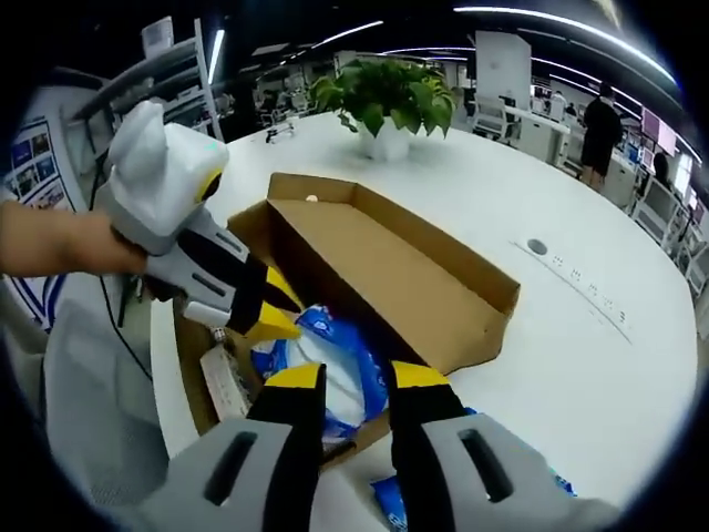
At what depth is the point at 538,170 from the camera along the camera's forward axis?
0.535 meters

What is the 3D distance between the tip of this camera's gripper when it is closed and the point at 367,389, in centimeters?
4.7

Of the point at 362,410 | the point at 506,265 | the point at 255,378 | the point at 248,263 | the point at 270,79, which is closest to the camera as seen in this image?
the point at 362,410

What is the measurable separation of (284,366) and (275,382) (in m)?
0.097

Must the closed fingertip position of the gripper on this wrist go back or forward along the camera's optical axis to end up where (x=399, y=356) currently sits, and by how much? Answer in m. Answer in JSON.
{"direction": "forward", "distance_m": 0.022}

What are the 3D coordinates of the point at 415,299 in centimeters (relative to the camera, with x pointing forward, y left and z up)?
(19.0, -5.1, -3.2)

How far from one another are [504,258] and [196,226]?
1.224ft

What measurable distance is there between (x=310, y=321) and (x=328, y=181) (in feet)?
0.770

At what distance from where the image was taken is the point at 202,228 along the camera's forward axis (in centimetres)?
15.5

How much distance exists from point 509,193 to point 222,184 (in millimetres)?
815

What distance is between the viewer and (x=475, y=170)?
521 mm

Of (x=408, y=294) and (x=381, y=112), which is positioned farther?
(x=381, y=112)

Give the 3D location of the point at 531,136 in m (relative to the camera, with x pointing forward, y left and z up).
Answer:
(1.863, -2.074, 1.473)

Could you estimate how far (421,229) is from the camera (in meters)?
0.296

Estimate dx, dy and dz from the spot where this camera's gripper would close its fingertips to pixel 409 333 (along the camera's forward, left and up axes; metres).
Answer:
(0.020, -0.025, 0.008)

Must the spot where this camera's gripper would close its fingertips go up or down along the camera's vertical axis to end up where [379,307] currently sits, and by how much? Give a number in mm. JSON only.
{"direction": "up", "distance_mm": 23}

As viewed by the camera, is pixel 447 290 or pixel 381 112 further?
pixel 381 112

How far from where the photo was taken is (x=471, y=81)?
357.4cm

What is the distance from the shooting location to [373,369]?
16.2 cm

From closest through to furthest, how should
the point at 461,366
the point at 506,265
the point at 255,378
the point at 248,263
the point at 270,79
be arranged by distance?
the point at 461,366
the point at 248,263
the point at 255,378
the point at 506,265
the point at 270,79

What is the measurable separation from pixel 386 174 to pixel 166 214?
0.496m

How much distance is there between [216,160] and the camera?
10.7 centimetres

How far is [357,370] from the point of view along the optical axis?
16.7cm

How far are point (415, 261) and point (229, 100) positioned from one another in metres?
6.338

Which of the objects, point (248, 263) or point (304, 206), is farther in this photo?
point (304, 206)

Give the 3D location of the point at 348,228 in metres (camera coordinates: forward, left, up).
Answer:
(0.289, 0.009, 0.041)

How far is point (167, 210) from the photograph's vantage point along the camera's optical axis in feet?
0.292
